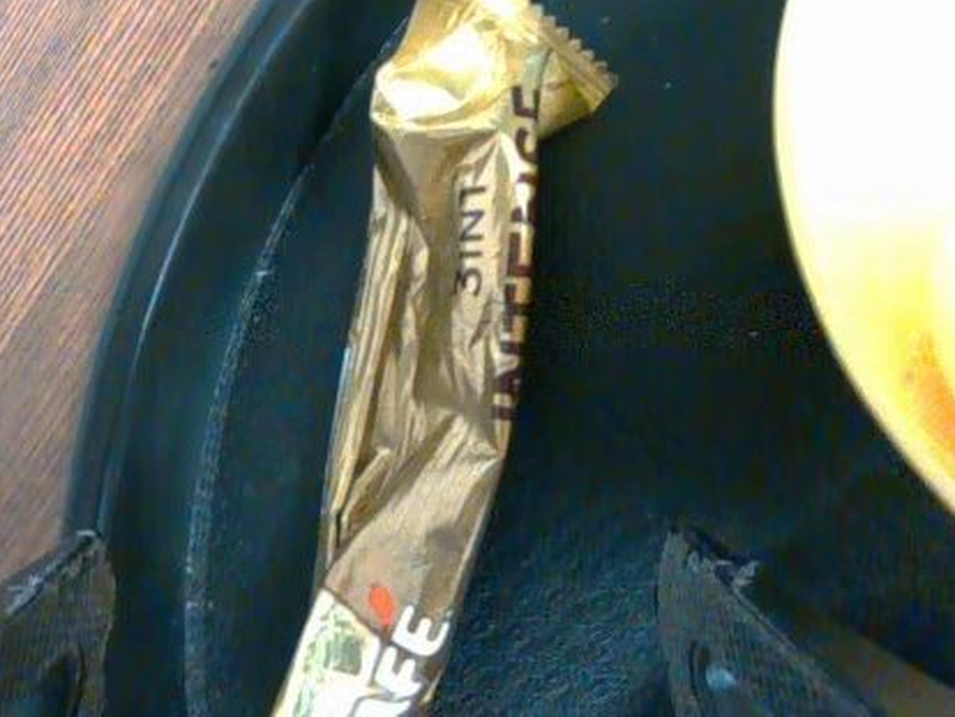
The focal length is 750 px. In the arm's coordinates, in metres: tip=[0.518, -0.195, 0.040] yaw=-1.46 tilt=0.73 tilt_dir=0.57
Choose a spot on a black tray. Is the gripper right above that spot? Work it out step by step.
Black tray: at (695, 420)
Spot straight below the gripper: (423, 553)
Gap right in the picture ~ 0.037 m
Gap up in the picture ~ 0.020 m
Picture right, in the arm's axes = (cos(yaw), sin(yaw)) = (cos(-1.46), sin(-1.46)) = (0.111, -0.994)
Picture up, in the arm's axes = (-sin(yaw), cos(yaw)) = (0.994, 0.111)
Move = gap right * picture right + gap up * picture up = 0.037 * (0.111, -0.994) + 0.020 * (0.994, 0.111) = (0.024, -0.035) m
Goal = tip + move = (0.518, -0.195) + (0.024, -0.035) = (0.542, -0.230) m
Distance to move = sqrt(0.024**2 + (-0.035)**2) = 0.042 m
Lined up (within 0.02 m)? 0.042 >= 0.02, so no
